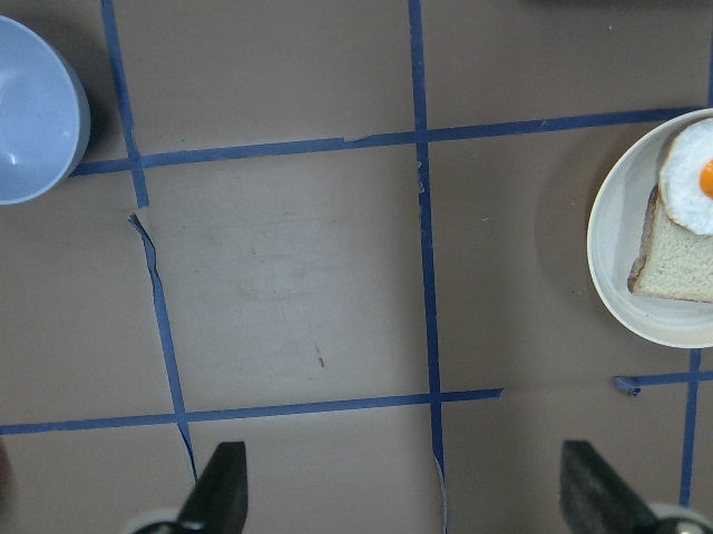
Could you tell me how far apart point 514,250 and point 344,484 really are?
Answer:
27.7 centimetres
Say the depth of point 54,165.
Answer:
41.9 centimetres
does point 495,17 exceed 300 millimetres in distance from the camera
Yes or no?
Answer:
yes
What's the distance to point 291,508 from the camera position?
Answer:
51.1 centimetres
